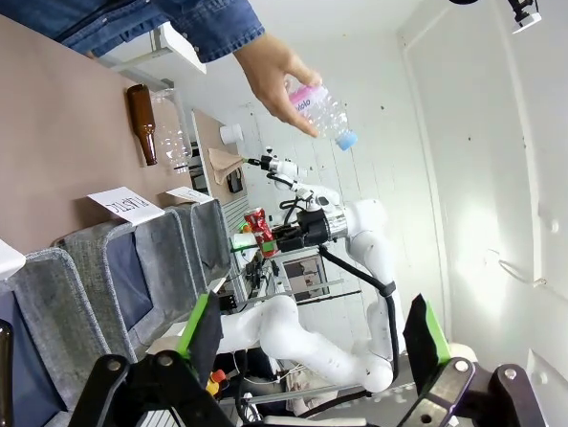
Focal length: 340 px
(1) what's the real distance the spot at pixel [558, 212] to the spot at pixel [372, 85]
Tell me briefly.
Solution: About 2.06 metres apart.
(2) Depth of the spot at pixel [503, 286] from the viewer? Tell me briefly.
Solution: Approximately 2.26 metres.
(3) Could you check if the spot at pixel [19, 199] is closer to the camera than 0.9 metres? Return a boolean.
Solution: True
